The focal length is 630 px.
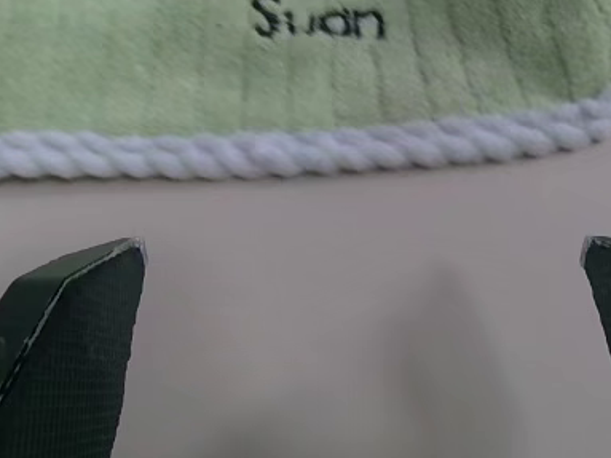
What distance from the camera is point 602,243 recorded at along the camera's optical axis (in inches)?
3.76

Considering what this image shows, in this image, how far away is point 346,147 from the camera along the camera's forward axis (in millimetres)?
151

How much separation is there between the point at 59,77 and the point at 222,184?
55 mm

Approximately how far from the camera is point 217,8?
171 millimetres

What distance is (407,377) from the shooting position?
0.395 ft

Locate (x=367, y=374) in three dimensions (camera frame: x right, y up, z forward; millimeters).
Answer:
(12, -28, 121)

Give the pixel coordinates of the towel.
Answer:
(323, 43)

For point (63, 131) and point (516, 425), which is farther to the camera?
point (63, 131)

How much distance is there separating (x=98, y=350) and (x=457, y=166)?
96mm

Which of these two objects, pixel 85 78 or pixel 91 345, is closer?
pixel 91 345

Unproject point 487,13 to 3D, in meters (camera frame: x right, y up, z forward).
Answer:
(0.049, 0.058, 0.166)

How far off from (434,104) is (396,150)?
18mm

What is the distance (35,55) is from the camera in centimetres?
16.5

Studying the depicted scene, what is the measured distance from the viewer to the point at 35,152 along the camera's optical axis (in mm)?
153

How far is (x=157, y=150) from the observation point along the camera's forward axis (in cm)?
15.3

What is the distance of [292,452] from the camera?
11.2 centimetres

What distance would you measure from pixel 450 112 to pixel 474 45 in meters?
0.024

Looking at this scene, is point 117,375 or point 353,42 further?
point 353,42
